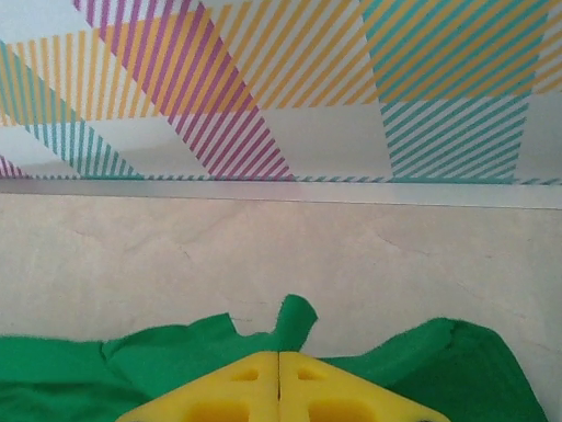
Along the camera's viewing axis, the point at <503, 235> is 29.4 cm out.
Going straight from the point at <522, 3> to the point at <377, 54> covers 7.4 cm.
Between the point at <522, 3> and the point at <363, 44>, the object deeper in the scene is the point at <363, 44>.
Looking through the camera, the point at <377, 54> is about 25.0 cm away.
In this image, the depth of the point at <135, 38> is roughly 28.0 cm.
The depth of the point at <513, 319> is 26.8 cm.
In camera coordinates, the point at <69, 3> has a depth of 26.5 cm.
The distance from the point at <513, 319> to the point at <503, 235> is 5.8 cm.
